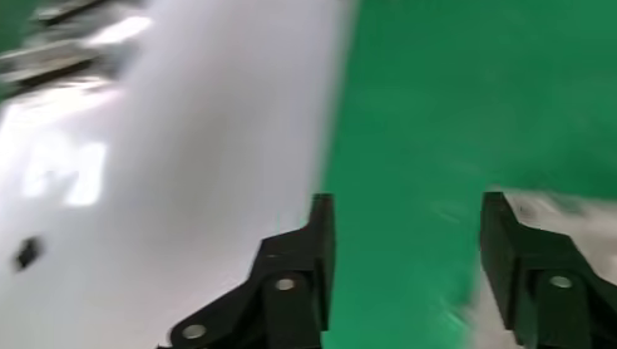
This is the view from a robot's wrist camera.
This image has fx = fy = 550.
Need the closer of point column 363, row 112 and point column 504, row 143 to the camera.
Answer: point column 504, row 143
From this vantage point, how far off is point column 495, row 55? Report lengths in centimeters.
Answer: 27.0
Estimate depth: point column 225, row 33. Report lengths in centimeters.
Answer: 51.7
